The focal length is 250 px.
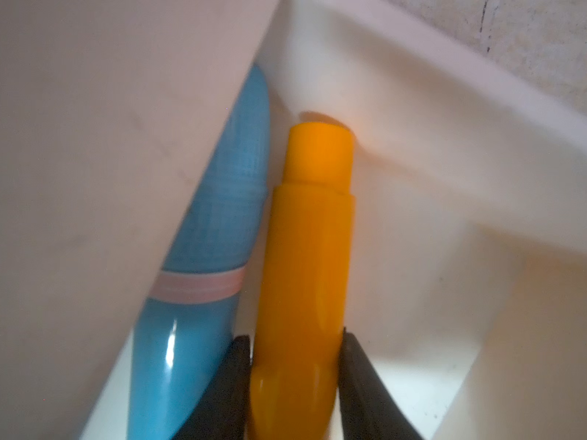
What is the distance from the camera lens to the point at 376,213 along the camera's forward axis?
4.23 inches

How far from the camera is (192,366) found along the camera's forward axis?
0.271 feet

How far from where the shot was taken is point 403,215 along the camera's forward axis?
108 mm

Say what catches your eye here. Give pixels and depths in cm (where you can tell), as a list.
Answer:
- orange microphone [306,235]: 8.7 cm
- blue microphone [218,213]

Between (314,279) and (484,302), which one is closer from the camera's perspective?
(314,279)

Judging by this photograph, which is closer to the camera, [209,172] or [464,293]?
[209,172]

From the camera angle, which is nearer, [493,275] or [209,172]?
[209,172]

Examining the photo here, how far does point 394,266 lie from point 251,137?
0.08 metres

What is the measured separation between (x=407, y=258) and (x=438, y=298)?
22mm

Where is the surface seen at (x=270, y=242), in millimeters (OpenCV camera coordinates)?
(-9, 8, 93)

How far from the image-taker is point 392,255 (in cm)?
10.9

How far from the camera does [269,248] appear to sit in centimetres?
9.3

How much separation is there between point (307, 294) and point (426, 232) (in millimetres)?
61

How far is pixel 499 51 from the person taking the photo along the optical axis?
150mm

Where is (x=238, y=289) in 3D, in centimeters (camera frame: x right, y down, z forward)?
(-2.1, 2.4, 9.3)

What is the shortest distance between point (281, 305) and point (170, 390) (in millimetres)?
44

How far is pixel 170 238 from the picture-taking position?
7.6 centimetres

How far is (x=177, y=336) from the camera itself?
3.20 inches
